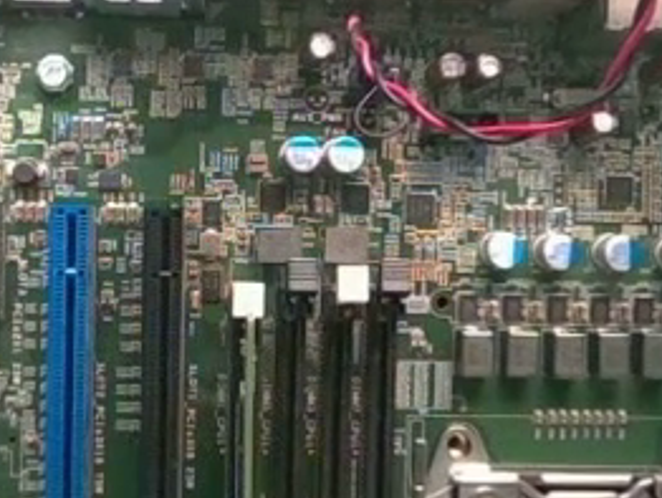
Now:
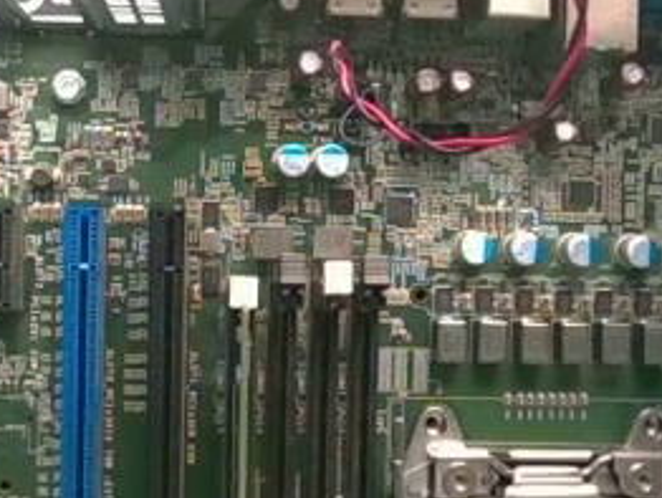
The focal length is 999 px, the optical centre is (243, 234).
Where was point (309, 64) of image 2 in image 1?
[320, 47]
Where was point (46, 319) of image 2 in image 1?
[30, 329]
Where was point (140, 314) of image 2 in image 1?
[133, 324]
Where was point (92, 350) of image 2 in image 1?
[80, 362]
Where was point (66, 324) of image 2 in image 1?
[52, 335]
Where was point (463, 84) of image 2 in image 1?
[491, 70]
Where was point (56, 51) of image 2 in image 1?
[41, 34]
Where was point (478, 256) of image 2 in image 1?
[507, 260]
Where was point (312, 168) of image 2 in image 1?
[323, 162]
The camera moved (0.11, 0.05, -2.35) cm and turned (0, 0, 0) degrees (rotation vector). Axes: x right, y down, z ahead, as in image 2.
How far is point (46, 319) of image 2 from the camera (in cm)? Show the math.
In image 1: (30, 329)
Lens distortion: small
Without the rotation = (30, 329) rotated by (0, 0, 0) degrees = (30, 329)
Shift in x = 30 - 46 = -16 px
Pixels from centre = 30 - 243 = -213 px
Depth = (focal length × move right - pixels from centre × move ahead) / shift = (999 × 0.11 - (-213) × (-2.35)) / (-16) = (109.89 - 500.55) / (-16) = -390.66 / (-16) = 24.4 cm
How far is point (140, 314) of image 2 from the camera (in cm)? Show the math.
In image 1: (133, 324)
Lens distortion: small
Without the rotation = (133, 324) rotated by (0, 0, 0) degrees = (133, 324)
Shift in y = 324 - 314 = 10 px
Pixels from centre = 324 - 234 = 90 px
Depth = (focal length × move down - pixels from centre × move ahead) / shift = (999 × 0.05 - 90 × (-2.35)) / 10 = (49.95 - (-211.5)) / 10 = 261.45 / 10 = 26.1 cm
